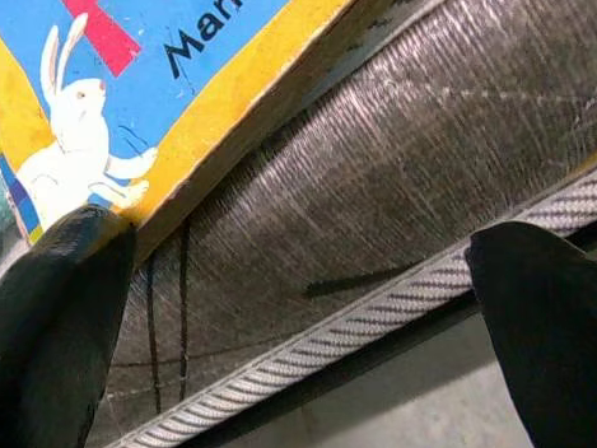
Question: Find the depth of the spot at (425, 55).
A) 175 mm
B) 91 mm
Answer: B) 91 mm

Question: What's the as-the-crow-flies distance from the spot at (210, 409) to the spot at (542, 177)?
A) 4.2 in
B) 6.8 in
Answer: A) 4.2 in

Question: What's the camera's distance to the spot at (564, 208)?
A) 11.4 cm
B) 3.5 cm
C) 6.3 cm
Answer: A) 11.4 cm

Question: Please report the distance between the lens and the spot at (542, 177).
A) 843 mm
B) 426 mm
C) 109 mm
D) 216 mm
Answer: C) 109 mm

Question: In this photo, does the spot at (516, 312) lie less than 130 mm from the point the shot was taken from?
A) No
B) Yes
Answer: B) Yes

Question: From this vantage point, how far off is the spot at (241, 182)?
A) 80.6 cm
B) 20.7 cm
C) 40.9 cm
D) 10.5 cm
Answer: D) 10.5 cm

